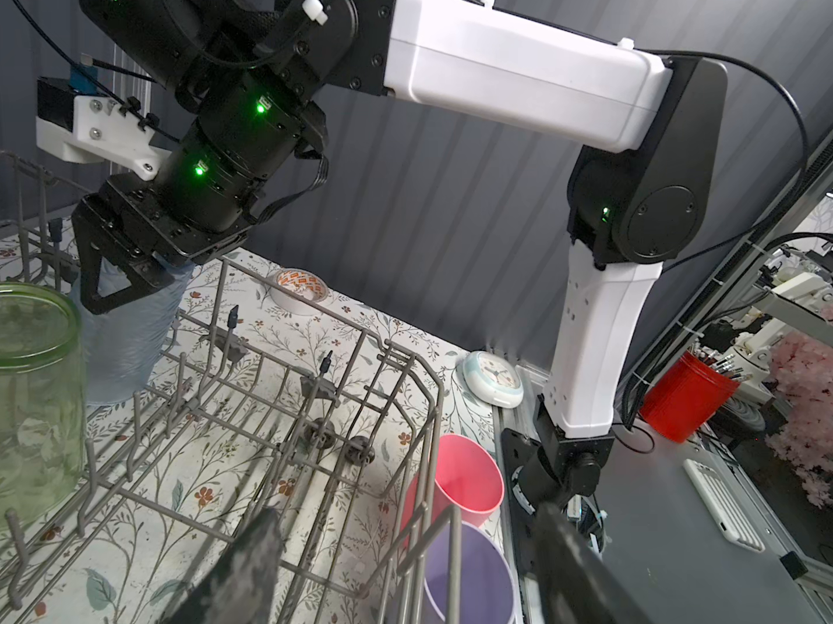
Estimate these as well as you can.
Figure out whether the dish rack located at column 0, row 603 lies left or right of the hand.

left

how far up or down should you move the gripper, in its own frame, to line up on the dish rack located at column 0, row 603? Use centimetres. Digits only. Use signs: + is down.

19.4

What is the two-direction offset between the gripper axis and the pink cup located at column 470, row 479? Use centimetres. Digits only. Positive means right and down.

[7.1, 25.3]

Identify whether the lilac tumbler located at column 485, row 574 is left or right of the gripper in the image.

right

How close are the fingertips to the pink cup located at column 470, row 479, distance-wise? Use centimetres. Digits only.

35.0

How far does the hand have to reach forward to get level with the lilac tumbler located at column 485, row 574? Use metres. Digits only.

0.132

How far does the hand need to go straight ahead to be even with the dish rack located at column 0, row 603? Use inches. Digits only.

3.6

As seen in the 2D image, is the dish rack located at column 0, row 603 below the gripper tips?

yes

